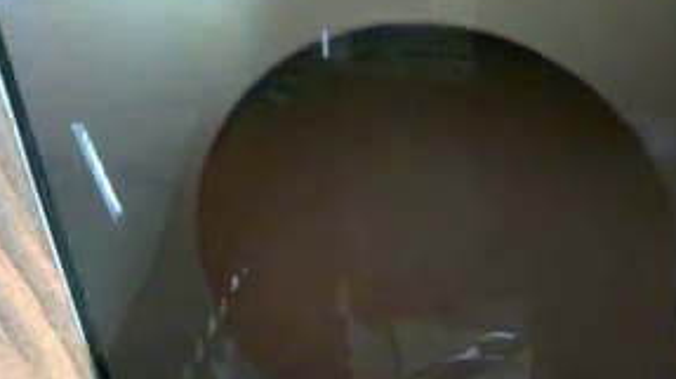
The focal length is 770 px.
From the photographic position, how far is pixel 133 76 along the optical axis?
0.665ft

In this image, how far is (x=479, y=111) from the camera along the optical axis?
0.725ft

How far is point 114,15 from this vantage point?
194mm

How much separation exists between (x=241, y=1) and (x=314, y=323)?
0.326ft

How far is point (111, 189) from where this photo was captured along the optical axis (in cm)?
21.8

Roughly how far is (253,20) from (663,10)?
122 mm

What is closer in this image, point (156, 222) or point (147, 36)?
point (147, 36)

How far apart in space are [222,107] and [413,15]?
56mm

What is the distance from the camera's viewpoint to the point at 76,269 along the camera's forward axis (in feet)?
0.750

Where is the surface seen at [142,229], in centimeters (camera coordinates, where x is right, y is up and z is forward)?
(-5.3, -1.2, 22.7)

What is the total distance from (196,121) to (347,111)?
0.131 ft

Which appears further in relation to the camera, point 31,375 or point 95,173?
point 31,375

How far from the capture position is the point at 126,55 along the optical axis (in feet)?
0.654

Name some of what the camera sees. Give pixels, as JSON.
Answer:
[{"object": "phone", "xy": [467, 288]}]

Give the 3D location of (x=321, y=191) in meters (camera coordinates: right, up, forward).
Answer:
(-0.004, -0.001, 0.226)

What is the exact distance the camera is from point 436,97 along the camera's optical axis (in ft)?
0.716

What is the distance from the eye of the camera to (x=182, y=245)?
231 millimetres
